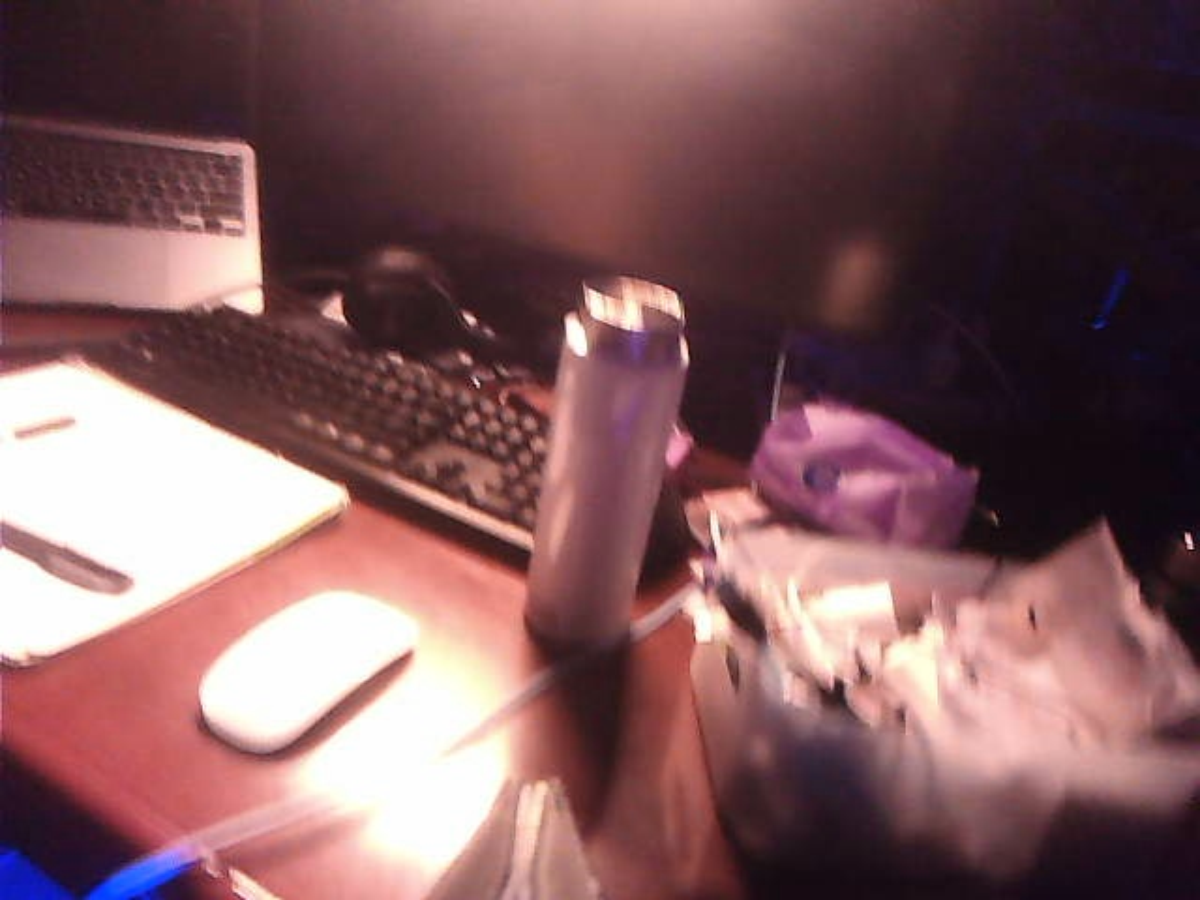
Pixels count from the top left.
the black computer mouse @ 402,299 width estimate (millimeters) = 92
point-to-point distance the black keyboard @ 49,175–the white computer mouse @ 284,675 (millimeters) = 701
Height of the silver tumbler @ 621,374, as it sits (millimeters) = 199
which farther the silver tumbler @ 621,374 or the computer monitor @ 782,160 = computer monitor
